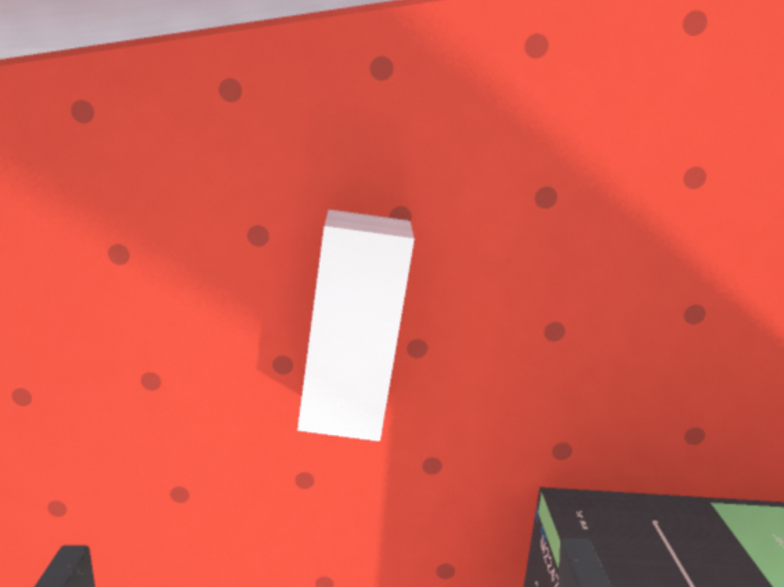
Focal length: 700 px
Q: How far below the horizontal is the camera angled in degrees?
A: 70 deg
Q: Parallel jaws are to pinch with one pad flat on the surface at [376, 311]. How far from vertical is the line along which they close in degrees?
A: 0 deg
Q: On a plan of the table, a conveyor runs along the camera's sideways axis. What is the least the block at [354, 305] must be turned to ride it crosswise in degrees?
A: 14 deg
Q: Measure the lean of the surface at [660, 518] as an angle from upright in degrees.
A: 0 deg
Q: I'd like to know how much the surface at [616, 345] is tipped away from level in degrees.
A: 0 deg
